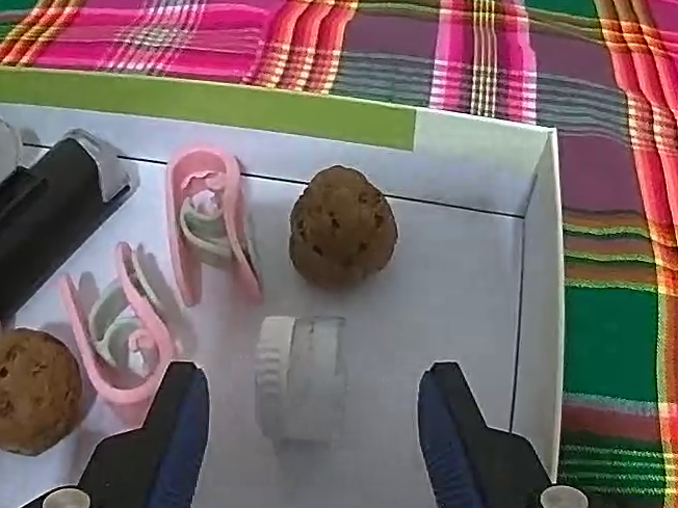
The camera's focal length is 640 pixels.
What does the small white jar at pixel column 303, row 376 measure lengthwise? In cm, please. Leave out the unit.
Answer: 2.9
What width must the gripper clear to close on the small white jar at pixel column 303, row 376? In cm, please. Leave out the unit.
Answer: 2.0
How much distance separates the camera from the small white jar at pixel column 303, row 376? In cm, please. Leave out the unit.
Answer: 13.6
